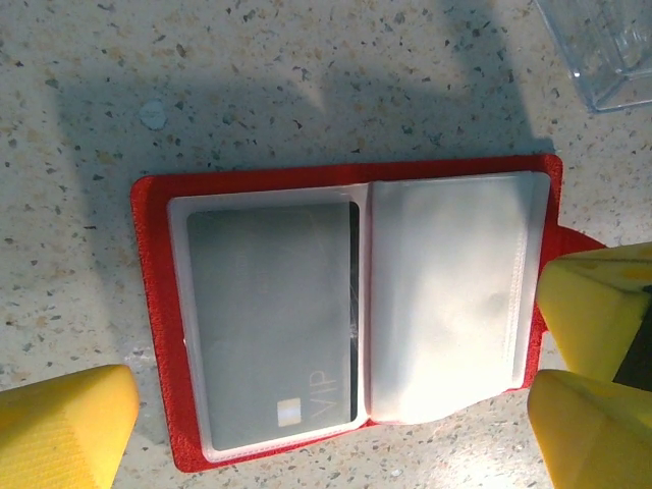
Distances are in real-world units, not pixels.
[request] Can you measure point (197, 57) to point (150, 260)? Round it.
[reply] Approx. 6 centimeters.
[request] Please tell me the depth of the card holder near (171, 336) as seen from the camera. Round it.
[reply] Approx. 13 centimeters.
[request] Which sits further from the lens, point (131, 80) or point (386, 160)?
[reply] Point (386, 160).
